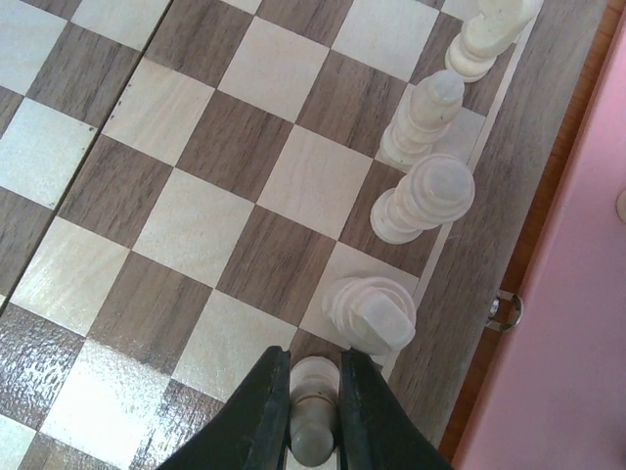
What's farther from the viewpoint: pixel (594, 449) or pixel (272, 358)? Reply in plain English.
Pixel (594, 449).

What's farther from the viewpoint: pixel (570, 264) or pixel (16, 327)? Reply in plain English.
Pixel (570, 264).

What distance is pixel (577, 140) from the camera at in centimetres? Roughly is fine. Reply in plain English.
It's 15 cm away.

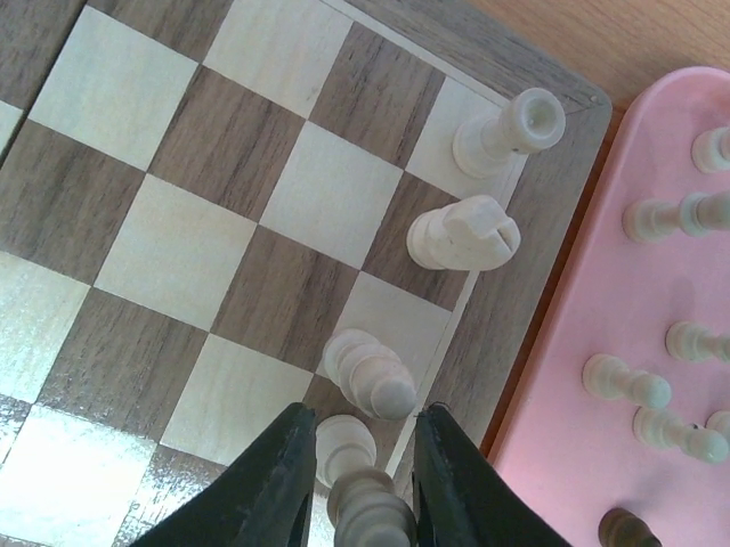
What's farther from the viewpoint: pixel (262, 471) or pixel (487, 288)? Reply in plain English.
Pixel (487, 288).

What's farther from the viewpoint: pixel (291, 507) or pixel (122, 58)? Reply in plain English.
Pixel (122, 58).

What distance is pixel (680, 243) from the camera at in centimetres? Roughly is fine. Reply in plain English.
It's 17 cm away.

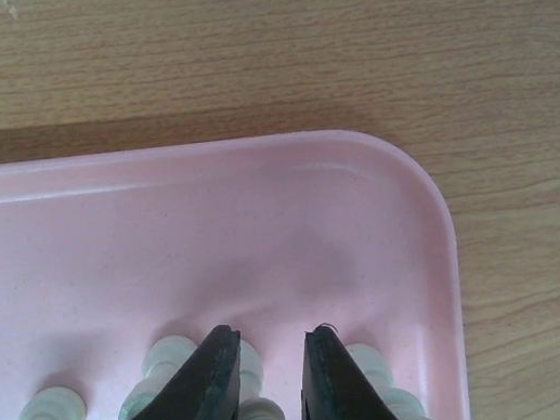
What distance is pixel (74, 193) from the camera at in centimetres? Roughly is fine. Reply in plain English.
It's 12 cm away.

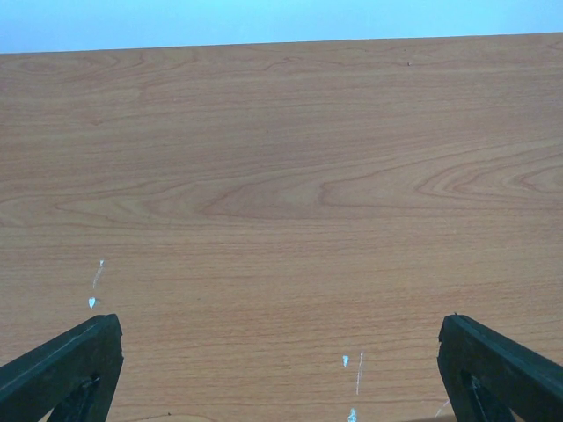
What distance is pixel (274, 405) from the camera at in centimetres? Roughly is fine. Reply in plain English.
It's 25 cm away.

